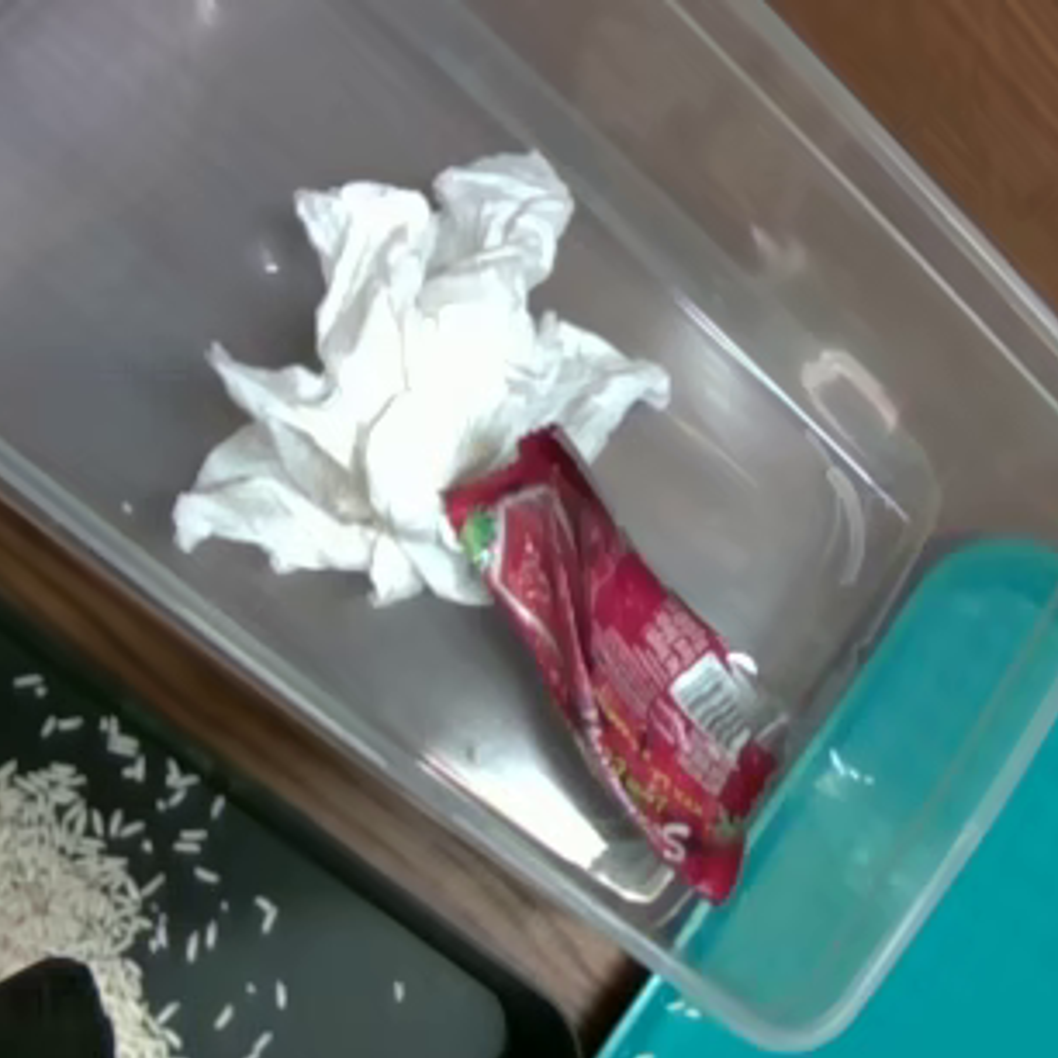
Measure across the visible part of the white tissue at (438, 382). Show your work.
Actual span ≈ 12.6 cm
Opposite edges: (378, 603), (500, 156)
Span in pixels = sqrt((500 - 378)^2 + (603 - 156)^2) = 463 px
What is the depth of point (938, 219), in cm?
27.6
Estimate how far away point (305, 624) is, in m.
0.308
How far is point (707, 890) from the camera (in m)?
0.321
